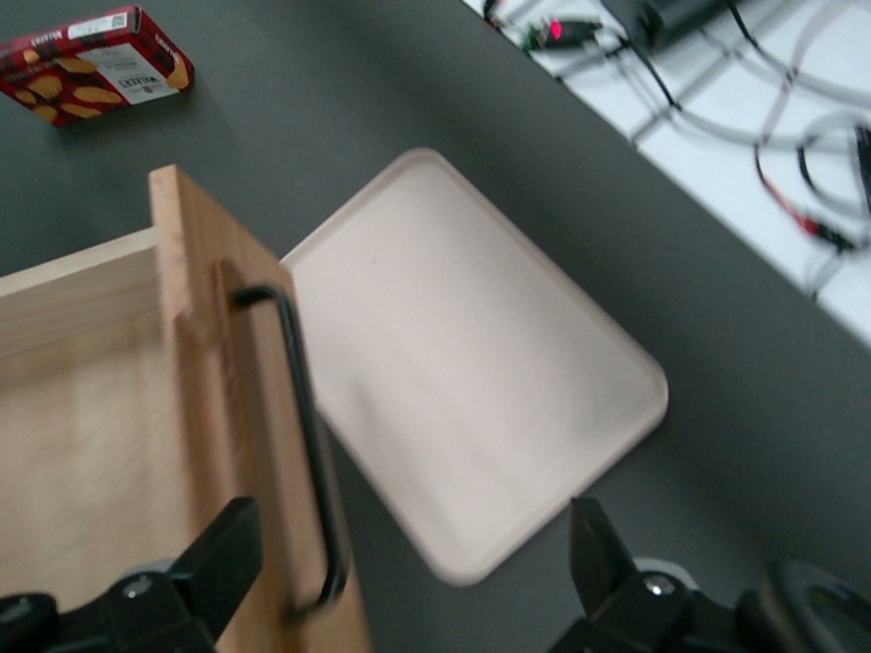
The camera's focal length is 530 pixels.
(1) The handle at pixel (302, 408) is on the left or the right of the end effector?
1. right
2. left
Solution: 2
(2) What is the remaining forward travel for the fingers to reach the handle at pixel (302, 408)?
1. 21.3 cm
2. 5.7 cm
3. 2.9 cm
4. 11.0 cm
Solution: 4
